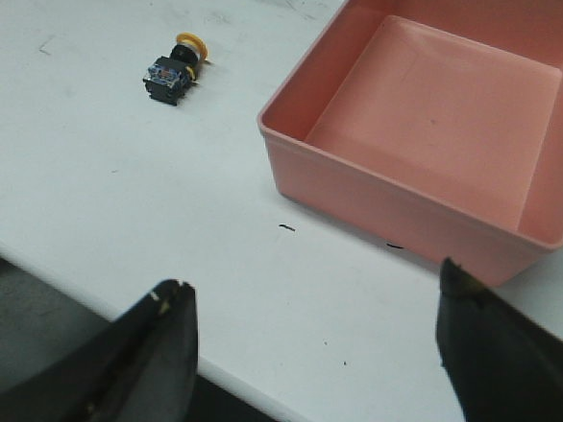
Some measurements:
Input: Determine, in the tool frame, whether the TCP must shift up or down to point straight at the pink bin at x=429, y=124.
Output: down
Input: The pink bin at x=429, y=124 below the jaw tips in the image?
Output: no
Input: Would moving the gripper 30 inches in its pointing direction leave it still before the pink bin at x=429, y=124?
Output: no
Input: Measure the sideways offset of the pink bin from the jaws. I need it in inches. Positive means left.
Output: -4.9
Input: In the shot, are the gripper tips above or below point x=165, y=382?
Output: above
